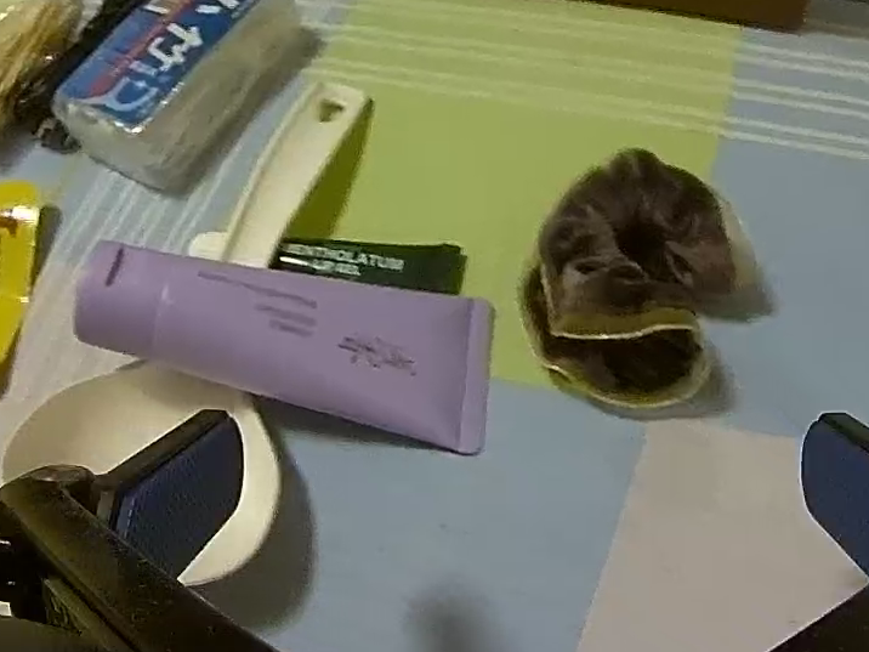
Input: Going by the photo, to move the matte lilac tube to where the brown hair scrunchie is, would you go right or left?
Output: right
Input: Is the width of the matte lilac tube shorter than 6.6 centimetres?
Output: yes
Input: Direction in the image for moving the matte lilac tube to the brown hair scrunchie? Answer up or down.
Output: up
